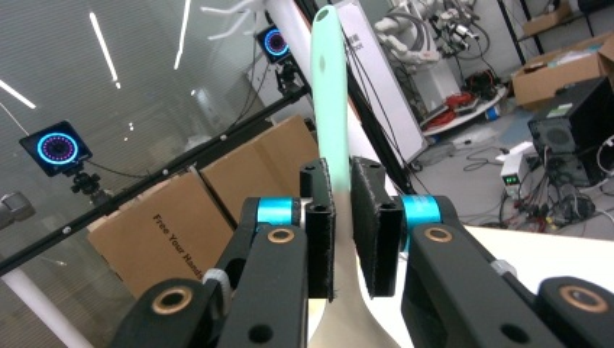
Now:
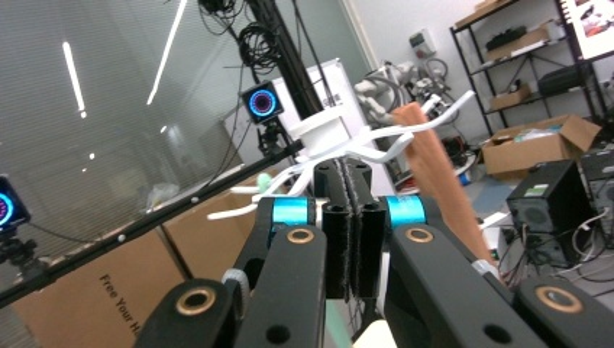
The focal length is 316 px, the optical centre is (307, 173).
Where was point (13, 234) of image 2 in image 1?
[81, 168]
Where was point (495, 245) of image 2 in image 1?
[516, 170]
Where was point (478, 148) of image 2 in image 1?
[509, 80]
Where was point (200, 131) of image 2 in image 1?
[226, 86]
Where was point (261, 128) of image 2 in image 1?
[278, 68]
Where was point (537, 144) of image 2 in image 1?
[573, 67]
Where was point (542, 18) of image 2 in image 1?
out of view
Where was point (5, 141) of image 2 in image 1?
[57, 107]
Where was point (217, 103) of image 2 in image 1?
[241, 56]
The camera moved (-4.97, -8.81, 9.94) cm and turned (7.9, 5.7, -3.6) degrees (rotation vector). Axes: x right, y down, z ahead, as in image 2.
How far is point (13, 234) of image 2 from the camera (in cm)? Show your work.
Same point in image 1: (81, 168)
Lens distortion: small
Without the rotation = (81, 168) rotated by (-7.9, -5.7, 3.6) degrees = (28, 197)
Disparity in y = 197 - 234 = -37 px
Pixels from centre = 197 - 173 = 24 px
Depth = (focal length × move down - pixels from centre × move ahead) / disparity = (316 × (-8.81) - 24 × 9.94) / (-37) = (-2783.96 - 238.56) / (-37) = -3022.52 / (-37) = 81.7 cm
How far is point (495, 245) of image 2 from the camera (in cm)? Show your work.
Same point in image 1: (516, 170)
Lens distortion: small
Without the rotation = (516, 170) rotated by (-7.9, -5.7, 3.6) degrees = (474, 224)
Disparity in x = 474 - 495 = -21 px
Pixels from centre = 474 - 307 = 167 px
Depth = (focal length × move right - pixels from centre × move ahead) / disparity = (316 × (-4.97) - 167 × 9.94) / (-21) = (-1570.52 - 1659.98) / (-21) = -3230.5 / (-21) = 153.8 cm
